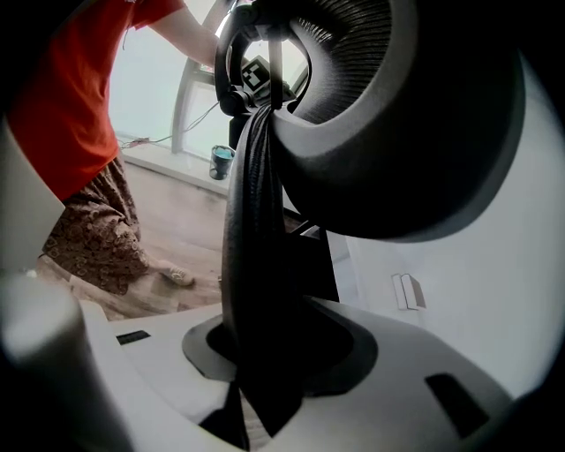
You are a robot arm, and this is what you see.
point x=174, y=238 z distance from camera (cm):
84.3
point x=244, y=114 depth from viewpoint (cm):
22.1
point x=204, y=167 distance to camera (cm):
124.3
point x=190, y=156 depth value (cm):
121.8
